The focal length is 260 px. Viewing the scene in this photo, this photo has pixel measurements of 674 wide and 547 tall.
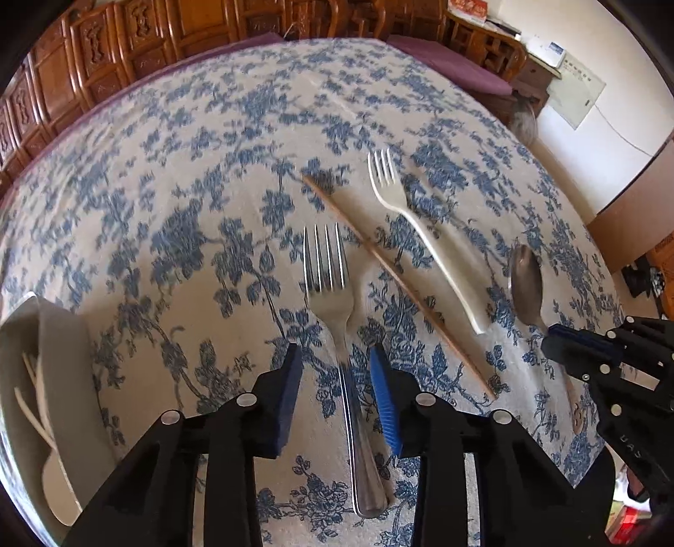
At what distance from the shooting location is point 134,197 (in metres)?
0.175

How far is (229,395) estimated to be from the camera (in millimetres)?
128

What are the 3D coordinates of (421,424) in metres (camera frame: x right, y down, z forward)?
(0.026, 0.043, 0.069)

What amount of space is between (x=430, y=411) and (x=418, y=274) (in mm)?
108

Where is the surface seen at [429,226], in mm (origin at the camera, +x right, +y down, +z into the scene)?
(68, -44, 180)

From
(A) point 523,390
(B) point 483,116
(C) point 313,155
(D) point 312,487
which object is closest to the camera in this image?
(D) point 312,487

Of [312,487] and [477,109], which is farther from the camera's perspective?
[477,109]

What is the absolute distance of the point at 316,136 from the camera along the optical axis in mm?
210

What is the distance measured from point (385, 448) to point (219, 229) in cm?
17.7

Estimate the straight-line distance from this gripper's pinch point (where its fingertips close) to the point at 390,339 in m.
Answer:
0.036

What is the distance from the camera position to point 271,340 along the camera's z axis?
0.466 ft

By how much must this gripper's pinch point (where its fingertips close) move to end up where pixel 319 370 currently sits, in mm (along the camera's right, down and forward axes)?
(-9, 12, 8)

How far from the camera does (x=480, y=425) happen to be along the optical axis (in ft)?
0.216

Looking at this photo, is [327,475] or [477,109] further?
[477,109]

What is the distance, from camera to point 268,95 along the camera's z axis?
0.240 meters

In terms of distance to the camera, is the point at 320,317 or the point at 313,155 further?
the point at 313,155

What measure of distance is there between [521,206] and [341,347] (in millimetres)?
224

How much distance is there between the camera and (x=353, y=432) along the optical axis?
12.6 cm

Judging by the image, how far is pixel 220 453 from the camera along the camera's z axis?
0.171 ft

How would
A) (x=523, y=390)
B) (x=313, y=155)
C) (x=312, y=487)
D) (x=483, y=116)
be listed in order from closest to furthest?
(x=312, y=487)
(x=523, y=390)
(x=313, y=155)
(x=483, y=116)

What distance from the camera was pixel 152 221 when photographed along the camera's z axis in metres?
0.166

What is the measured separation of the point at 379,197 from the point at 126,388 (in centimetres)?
22.8

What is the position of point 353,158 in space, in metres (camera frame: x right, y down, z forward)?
(0.014, -0.109, 0.201)

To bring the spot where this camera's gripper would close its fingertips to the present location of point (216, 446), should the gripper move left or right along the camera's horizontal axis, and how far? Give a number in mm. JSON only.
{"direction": "left", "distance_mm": 32}

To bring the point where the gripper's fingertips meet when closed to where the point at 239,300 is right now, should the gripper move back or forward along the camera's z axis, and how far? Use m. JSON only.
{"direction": "forward", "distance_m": 0.019}

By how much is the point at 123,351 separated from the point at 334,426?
14.8cm

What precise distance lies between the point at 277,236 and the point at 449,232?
125 millimetres
